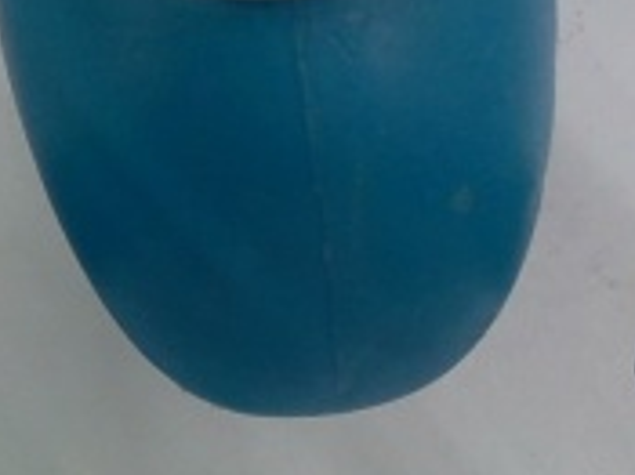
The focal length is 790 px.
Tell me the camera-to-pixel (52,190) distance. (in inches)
The camera is 2.7 in from pixel (52,190).

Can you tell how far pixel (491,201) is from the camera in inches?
It's 2.7 in away.

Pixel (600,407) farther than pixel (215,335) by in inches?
6.3 in behind.

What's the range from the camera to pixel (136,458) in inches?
It's about 8.7 in away.

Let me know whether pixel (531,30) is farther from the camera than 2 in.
Yep

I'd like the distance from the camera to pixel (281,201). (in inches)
It's about 2.4 in away.

